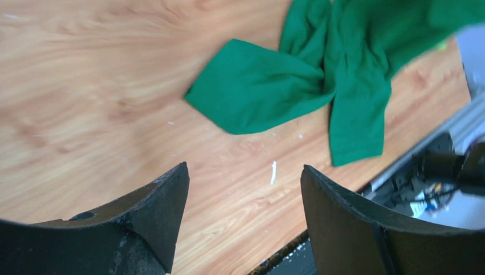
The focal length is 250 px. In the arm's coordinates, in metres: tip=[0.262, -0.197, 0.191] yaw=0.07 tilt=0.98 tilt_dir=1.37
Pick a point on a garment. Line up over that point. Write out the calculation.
Garment: at (350, 39)
Spot straight below the gripper: (190, 157)
Gap right in the picture ≈ 0.261 m
Gap up in the picture ≈ 0.199 m
Picture right, in the arm's axes = (cos(yaw), sin(yaw)) = (cos(0.07), sin(0.07)) = (0.998, 0.070)
Picture up, in the arm's axes = (-sin(yaw), cos(yaw)) = (-0.070, 0.998)
Move = gap right × picture right + gap up × picture up = 0.261 × (0.998, 0.070) + 0.199 × (-0.070, 0.998) = (0.247, 0.217) m
Goal = tip + move = (0.262, -0.197) + (0.247, 0.217) = (0.509, 0.020) m
Length of the move = √(0.247² + 0.217²) = 0.329 m
Lined up before the move (within 0.02 m)? 0.329 ≥ 0.02, so no
